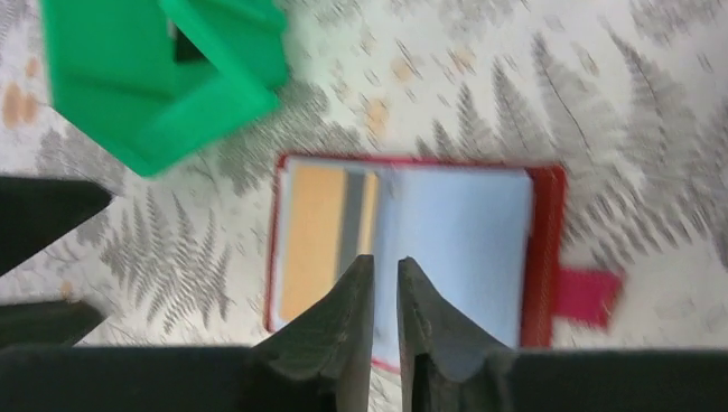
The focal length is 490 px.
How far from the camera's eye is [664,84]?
173 mm

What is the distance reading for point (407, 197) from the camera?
224 millimetres

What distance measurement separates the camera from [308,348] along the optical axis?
3.07 inches

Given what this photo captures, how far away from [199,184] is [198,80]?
0.069m

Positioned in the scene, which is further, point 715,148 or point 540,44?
point 540,44

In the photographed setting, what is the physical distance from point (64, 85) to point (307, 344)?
0.870ft

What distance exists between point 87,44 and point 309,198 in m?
0.168

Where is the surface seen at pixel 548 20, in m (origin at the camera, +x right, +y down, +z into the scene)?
(0.077, -0.077, 0.198)

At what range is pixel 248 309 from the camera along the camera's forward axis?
11.81 inches

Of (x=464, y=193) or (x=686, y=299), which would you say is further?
(x=464, y=193)

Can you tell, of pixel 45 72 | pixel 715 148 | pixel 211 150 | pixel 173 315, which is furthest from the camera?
pixel 45 72

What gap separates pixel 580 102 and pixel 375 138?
9.9 centimetres

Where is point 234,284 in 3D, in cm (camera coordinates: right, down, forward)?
(-8.1, 4.9, 30.7)

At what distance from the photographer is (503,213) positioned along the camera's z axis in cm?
19.6

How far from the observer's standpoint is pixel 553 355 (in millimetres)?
33

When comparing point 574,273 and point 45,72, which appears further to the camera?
point 45,72

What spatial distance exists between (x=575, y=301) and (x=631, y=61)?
0.316 ft

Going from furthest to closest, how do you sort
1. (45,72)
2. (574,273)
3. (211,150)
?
(45,72) > (211,150) > (574,273)

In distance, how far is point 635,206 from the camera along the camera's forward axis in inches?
7.02

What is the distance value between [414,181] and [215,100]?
0.112m

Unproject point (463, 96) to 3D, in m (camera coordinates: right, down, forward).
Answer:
(0.046, -0.050, 0.220)

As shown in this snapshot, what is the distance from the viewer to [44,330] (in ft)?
0.557

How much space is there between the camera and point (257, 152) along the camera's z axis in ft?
0.975
